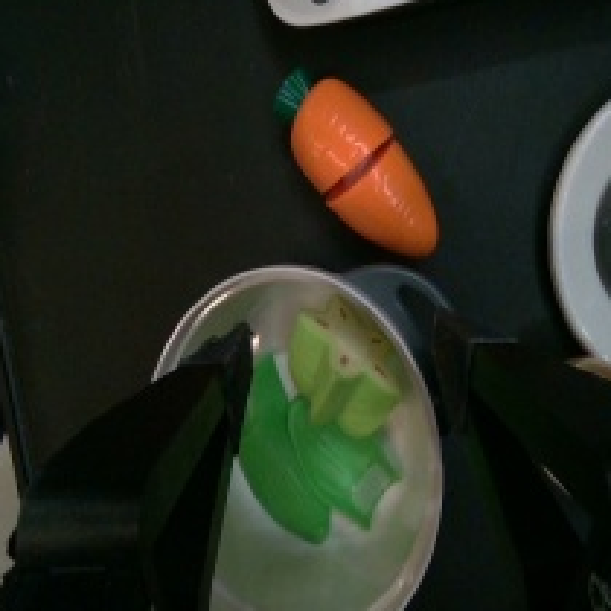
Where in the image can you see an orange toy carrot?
[353,161]

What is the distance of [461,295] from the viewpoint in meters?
0.237

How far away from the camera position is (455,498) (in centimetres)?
25.7

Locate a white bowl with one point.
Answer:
[240, 539]

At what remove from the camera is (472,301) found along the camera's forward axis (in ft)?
0.774

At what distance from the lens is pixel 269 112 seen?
255mm
